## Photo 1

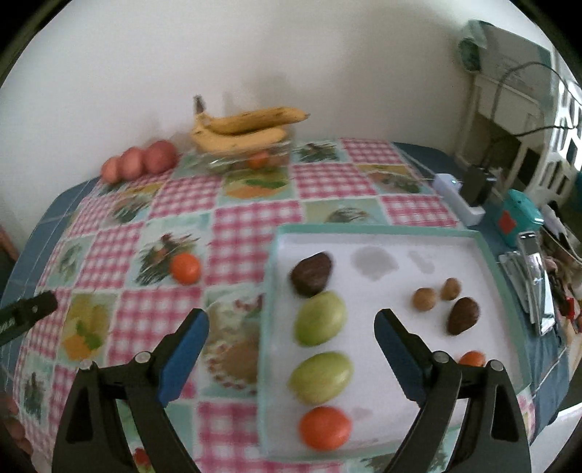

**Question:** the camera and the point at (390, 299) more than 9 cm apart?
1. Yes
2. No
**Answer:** 1

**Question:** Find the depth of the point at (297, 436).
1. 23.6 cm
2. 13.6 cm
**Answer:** 2

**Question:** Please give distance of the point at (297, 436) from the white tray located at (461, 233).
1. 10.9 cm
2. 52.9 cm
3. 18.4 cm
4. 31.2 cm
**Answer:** 4

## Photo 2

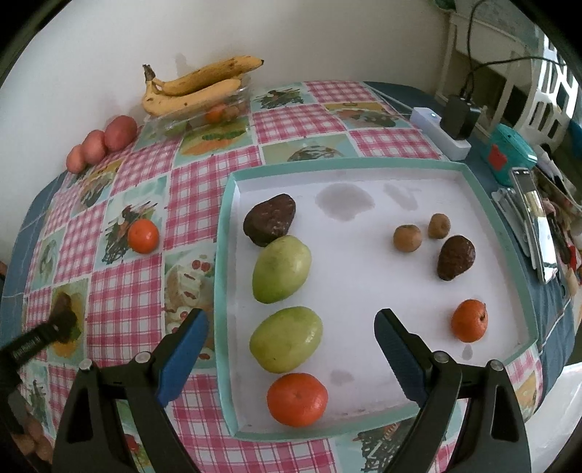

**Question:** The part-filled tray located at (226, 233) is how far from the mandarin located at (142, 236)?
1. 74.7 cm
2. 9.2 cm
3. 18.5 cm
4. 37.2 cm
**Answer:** 2

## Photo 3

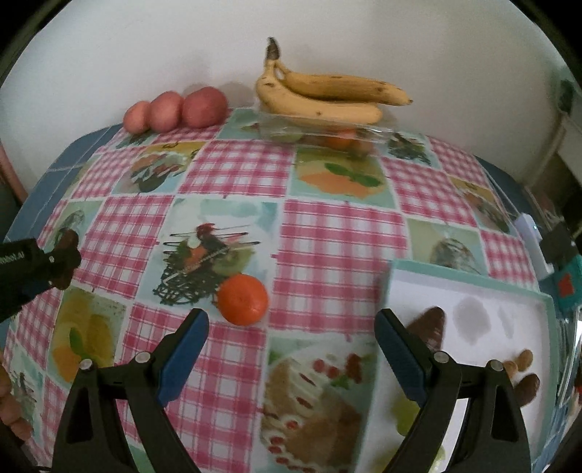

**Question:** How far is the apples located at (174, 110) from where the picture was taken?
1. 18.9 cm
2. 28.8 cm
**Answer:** 2

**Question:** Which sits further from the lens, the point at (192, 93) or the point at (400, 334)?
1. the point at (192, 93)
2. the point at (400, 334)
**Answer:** 1

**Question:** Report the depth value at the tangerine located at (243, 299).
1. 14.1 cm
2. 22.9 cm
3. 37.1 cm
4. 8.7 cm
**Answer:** 1

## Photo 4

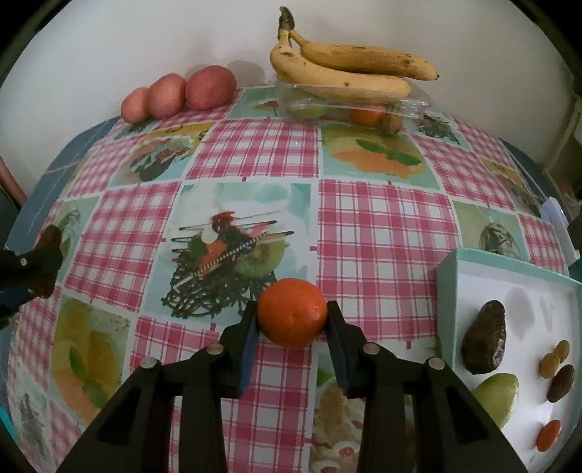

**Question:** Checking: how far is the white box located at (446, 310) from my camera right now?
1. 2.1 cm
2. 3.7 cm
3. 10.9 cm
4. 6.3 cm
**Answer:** 3

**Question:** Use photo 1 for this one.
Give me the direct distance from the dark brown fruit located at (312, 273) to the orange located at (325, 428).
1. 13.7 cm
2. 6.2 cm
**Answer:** 1

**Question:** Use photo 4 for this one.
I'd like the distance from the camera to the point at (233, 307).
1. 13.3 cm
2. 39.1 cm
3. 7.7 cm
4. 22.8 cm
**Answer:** 1

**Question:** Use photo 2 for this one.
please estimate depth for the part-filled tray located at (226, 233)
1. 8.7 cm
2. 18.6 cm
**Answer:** 2

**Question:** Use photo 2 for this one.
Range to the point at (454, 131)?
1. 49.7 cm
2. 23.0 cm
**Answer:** 2

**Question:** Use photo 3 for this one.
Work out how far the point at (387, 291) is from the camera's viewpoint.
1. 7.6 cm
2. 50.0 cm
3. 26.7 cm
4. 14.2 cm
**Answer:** 4

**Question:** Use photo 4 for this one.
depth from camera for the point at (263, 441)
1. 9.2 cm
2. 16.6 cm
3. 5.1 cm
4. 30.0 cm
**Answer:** 1

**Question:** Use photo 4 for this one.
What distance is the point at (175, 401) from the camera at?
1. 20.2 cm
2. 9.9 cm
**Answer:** 2

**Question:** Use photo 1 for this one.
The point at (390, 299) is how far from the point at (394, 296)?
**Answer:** 0.7 cm.

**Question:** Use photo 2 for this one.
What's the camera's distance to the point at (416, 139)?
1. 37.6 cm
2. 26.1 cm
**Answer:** 2

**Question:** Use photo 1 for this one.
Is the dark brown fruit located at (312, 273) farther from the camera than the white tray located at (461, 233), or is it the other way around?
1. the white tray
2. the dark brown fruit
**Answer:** 1

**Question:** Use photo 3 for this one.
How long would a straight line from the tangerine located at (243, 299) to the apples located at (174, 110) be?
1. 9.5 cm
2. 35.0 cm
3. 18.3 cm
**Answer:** 2

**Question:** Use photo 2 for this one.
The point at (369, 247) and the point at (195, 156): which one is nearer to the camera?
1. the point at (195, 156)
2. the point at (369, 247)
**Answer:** 2

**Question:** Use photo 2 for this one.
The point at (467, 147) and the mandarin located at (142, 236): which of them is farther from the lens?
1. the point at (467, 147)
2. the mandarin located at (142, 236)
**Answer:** 1

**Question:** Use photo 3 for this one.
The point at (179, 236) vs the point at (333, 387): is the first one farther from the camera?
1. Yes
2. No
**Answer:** 1

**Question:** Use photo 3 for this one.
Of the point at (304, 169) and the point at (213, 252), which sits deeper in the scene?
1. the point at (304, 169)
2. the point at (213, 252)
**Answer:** 1

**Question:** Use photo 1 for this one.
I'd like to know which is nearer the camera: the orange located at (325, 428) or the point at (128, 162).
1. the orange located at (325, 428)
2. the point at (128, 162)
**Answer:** 1

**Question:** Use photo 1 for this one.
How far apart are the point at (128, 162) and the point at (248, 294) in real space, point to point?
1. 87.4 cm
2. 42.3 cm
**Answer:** 2

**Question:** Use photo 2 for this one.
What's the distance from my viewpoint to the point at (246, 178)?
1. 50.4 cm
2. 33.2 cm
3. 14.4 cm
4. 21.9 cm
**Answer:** 4

